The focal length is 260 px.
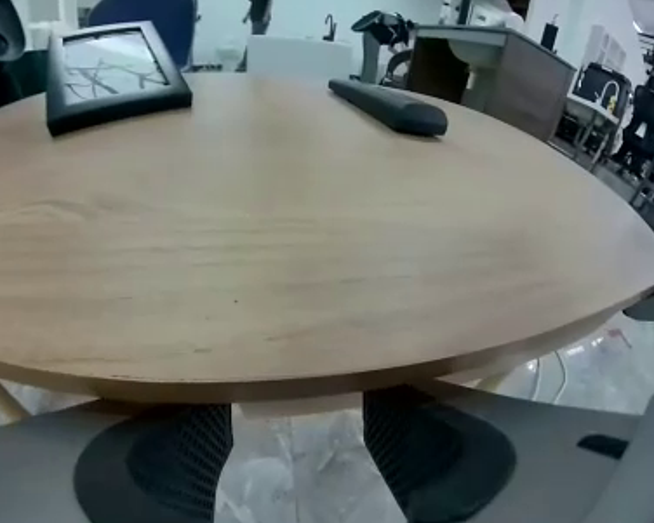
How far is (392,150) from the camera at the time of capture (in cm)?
15.5

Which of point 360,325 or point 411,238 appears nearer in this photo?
point 360,325

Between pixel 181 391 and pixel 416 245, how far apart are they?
7.9 cm

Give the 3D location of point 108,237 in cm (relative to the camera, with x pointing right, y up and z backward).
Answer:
(-6.8, 0.7, -6.5)

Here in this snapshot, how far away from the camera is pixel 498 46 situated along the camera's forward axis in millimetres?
748

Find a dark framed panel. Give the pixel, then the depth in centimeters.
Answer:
(112, 79), 13.9 centimeters

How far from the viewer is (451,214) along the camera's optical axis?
0.354 ft

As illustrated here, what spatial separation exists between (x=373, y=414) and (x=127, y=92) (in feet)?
0.83

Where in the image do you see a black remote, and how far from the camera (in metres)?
(387, 110), 0.191 metres

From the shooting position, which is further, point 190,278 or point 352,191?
point 352,191

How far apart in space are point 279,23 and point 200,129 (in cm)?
568.0

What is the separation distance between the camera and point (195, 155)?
111 millimetres

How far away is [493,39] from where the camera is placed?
29.48 inches

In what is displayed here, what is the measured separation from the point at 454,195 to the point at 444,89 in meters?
1.83

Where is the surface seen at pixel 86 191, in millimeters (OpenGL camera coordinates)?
(-97, 27, -78)

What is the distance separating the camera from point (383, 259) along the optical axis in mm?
80

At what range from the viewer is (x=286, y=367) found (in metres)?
0.05

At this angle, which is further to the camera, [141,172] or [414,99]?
[414,99]

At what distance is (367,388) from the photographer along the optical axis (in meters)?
0.07
